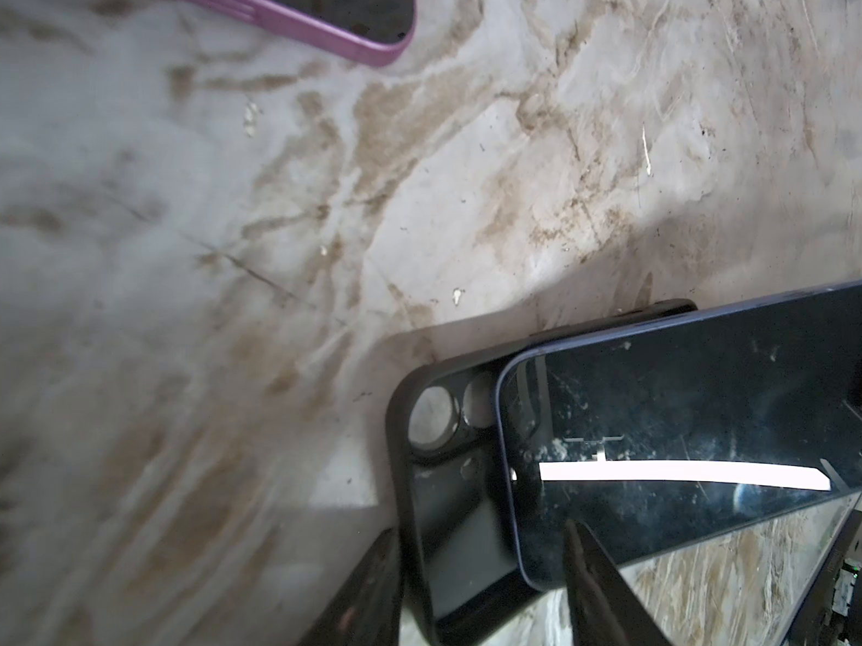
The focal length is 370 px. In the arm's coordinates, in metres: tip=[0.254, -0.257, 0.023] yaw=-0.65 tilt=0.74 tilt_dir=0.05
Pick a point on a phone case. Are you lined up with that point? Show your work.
Phone case: pixel (285, 24)
Going straight down, the gripper lands at: (457, 533)
Gap right in the image: about -0.041 m
Gap up in the image: about 0.111 m
Image right, in the arm's axes = (cos(yaw), sin(yaw)) = (cos(-0.65), sin(-0.65)) = (0.796, -0.605)
Image up, in the arm's axes = (-sin(yaw), cos(yaw)) = (0.605, 0.796)
Move = gap right * image right + gap up * image up = -0.041 * (0.796, -0.605) + 0.111 * (0.605, 0.796) = (0.035, 0.113) m
New position = tip + move = (0.254, -0.257) + (0.035, 0.113) = (0.289, -0.144) m
Distance to move = sqrt(0.035^2 + 0.113^2) = 0.118 m
Lined up (within 0.02 m)? 0.118 >= 0.02, so no
